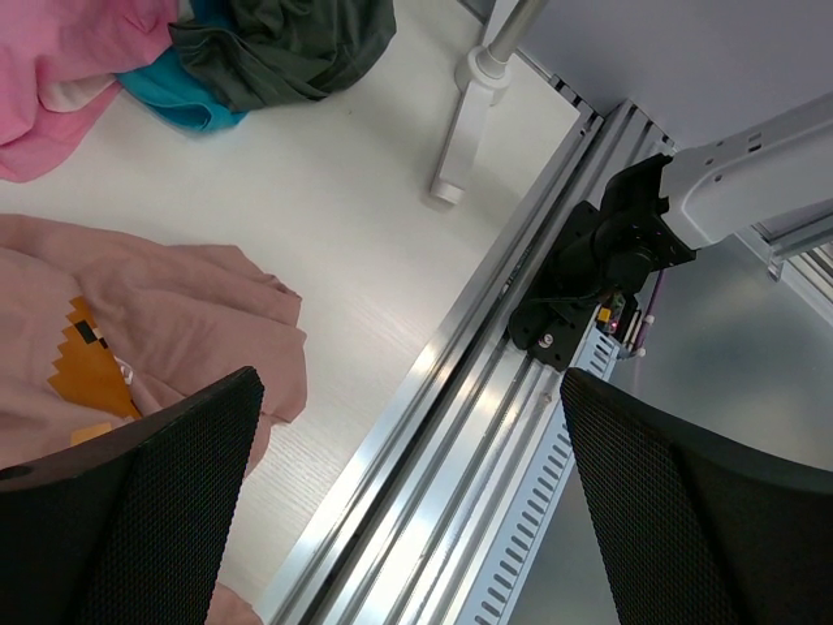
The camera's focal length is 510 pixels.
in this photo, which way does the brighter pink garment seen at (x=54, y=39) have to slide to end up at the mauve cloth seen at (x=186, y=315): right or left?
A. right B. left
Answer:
A. right
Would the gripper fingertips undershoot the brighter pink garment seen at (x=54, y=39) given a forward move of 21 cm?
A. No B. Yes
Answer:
B. Yes
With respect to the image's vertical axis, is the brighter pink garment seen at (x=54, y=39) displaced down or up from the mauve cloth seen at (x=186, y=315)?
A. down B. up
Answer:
B. up
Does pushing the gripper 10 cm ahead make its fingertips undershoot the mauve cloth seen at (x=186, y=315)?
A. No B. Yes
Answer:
B. Yes
